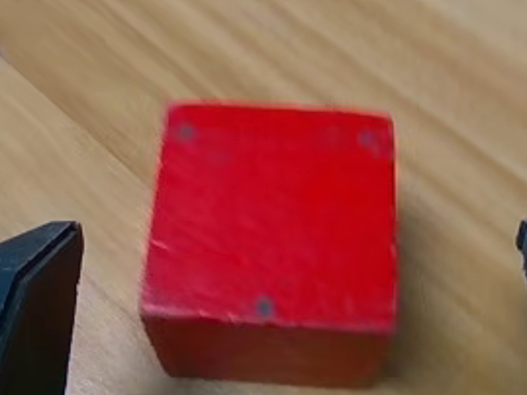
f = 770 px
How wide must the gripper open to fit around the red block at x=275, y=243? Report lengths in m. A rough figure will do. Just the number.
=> 0.04
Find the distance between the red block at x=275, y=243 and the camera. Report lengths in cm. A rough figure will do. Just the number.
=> 12
